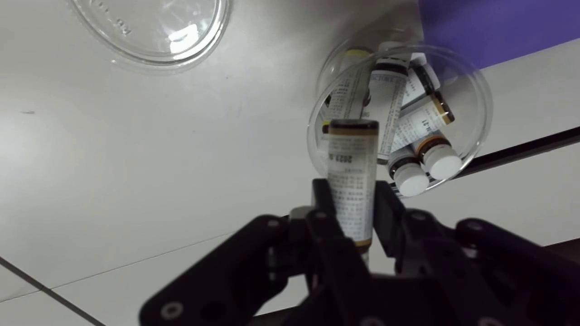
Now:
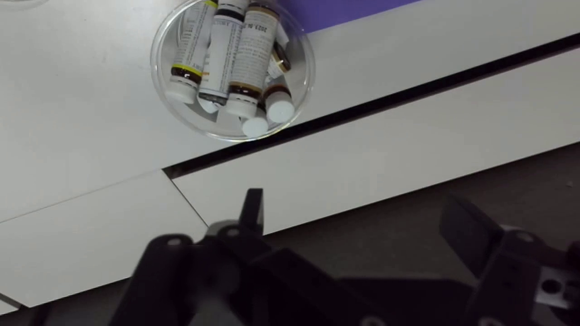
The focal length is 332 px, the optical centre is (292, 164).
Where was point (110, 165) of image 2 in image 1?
[230, 213]
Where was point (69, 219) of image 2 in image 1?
[184, 263]
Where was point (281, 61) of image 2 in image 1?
[445, 113]
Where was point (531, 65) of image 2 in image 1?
out of view
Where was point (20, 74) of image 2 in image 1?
[162, 131]
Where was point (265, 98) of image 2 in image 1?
[423, 152]
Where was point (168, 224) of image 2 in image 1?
hidden
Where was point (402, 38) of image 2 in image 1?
[566, 73]
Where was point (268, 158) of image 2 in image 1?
hidden
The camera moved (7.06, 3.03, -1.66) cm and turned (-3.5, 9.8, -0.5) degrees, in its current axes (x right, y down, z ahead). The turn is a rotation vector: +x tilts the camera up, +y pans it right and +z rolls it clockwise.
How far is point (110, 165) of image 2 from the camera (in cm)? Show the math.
Same point in image 1: (230, 213)
Lens distortion: small
Without the rotation = (230, 213) rotated by (3.5, -9.8, 0.5) degrees = (169, 193)
Disparity in x = 169 - 110 = 59 px
Pixels from centre = 169 - 292 = -123 px
Depth = (focal length × move right - pixels from centre × move ahead) / disparity = (332 × 7.06 - (-123) × (-1.66)) / 59 = (2343.92 - 204.18) / 59 = 2139.74 / 59 = 36.3 cm
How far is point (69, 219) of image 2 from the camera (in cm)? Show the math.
Same point in image 1: (184, 263)
Lens distortion: small
Without the rotation = (184, 263) rotated by (3.5, -9.8, 0.5) degrees = (118, 246)
Disparity in x = 118 - 69 = 49 px
Pixels from centre = 118 - 292 = -174 px
Depth = (focal length × move right - pixels from centre × move ahead) / disparity = (332 × 7.06 - (-174) × (-1.66)) / 49 = (2343.92 - 288.84) / 49 = 2055.08 / 49 = 41.9 cm
